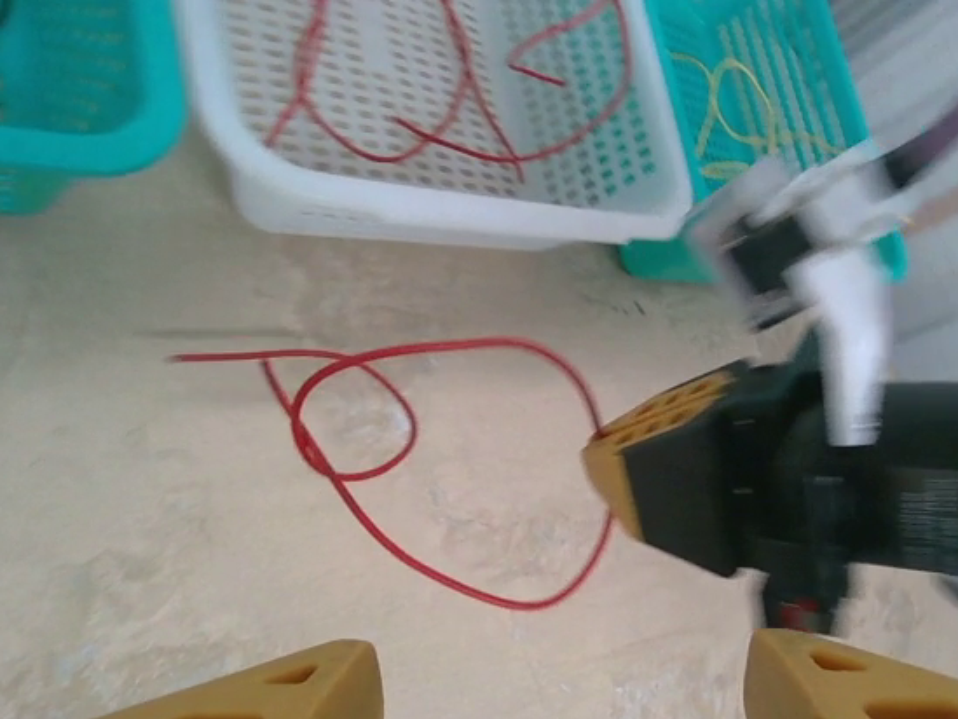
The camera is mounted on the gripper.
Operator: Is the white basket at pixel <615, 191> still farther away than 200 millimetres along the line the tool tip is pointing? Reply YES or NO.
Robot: YES
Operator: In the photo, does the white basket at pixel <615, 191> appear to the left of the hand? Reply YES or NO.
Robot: NO
